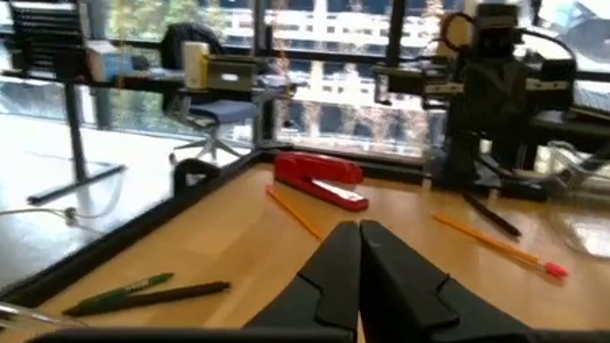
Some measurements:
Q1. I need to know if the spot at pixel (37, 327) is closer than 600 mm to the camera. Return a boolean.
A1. True

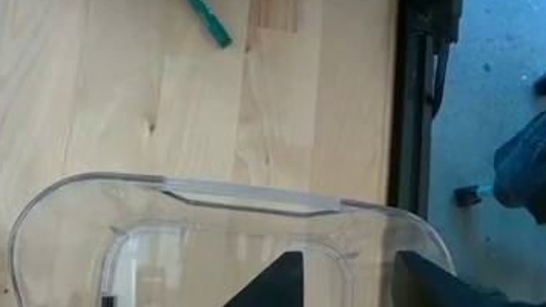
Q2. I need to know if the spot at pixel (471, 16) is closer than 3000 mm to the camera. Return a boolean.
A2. True

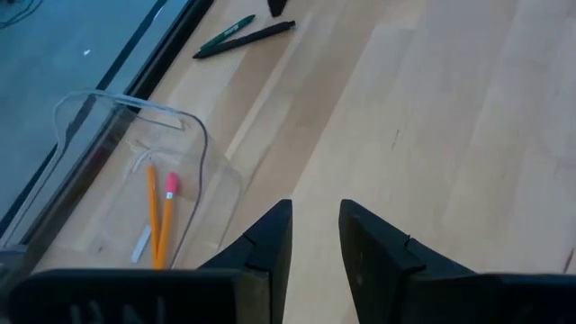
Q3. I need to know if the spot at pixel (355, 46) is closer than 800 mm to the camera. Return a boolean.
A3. True

